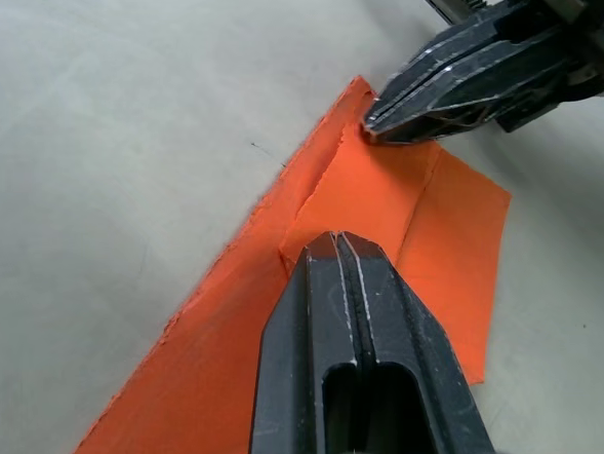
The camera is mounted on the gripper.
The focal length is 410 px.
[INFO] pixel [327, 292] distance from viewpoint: 6.9 cm.
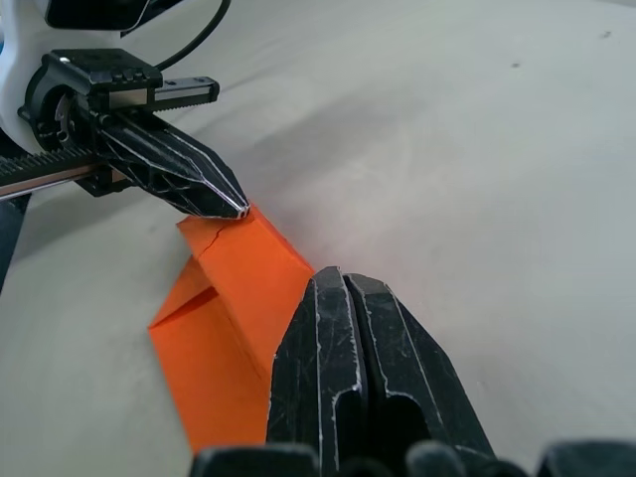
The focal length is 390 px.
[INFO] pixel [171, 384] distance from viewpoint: 14.8 cm.
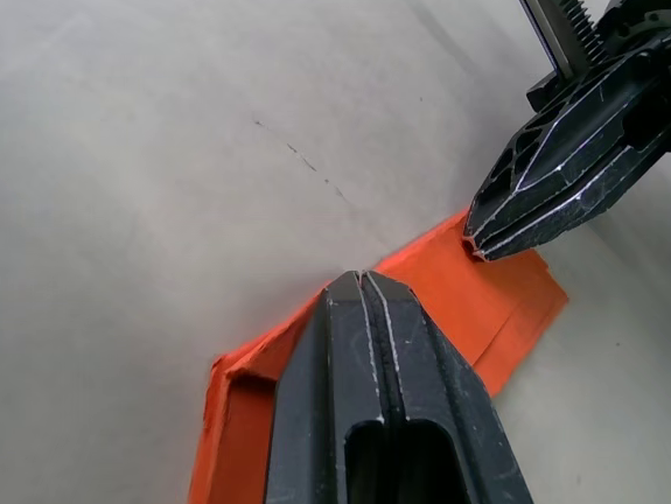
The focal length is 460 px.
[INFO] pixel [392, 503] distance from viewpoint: 6.3 cm.
